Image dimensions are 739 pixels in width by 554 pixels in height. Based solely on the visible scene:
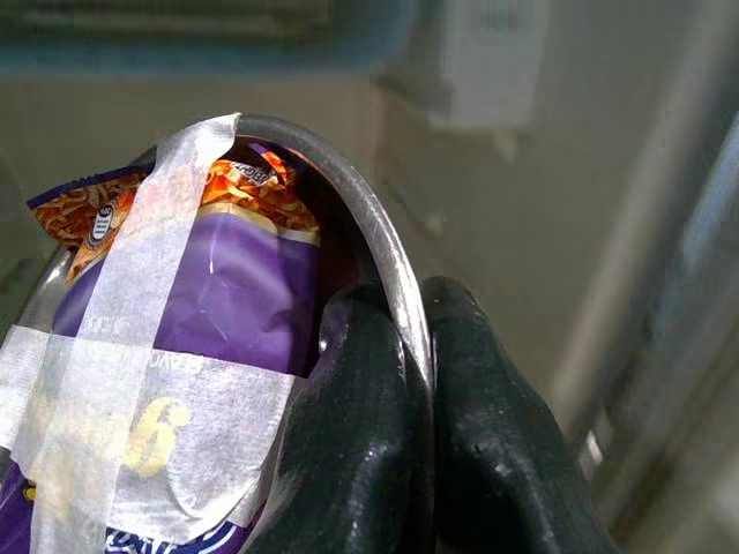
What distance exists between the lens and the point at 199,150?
124 millimetres

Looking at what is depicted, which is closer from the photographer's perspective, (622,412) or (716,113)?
(716,113)

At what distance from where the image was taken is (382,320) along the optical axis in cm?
7.6

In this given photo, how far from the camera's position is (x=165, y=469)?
3.87 inches

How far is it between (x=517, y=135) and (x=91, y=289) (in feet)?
0.56

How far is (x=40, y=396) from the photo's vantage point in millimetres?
120

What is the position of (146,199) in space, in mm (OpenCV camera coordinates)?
(-59, -19, 123)

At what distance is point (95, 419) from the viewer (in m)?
0.10

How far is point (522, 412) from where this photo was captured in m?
0.06

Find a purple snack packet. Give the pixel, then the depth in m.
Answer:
(241, 300), 0.110 m

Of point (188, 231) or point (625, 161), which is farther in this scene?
point (625, 161)

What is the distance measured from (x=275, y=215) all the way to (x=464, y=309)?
62 mm

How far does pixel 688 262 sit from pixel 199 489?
0.501 ft

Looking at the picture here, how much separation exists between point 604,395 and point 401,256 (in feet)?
0.52

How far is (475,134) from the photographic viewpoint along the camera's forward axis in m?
0.23

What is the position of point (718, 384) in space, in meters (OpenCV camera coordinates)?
(0.108, 0.035, 0.143)

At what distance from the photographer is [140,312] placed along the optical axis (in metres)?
0.11
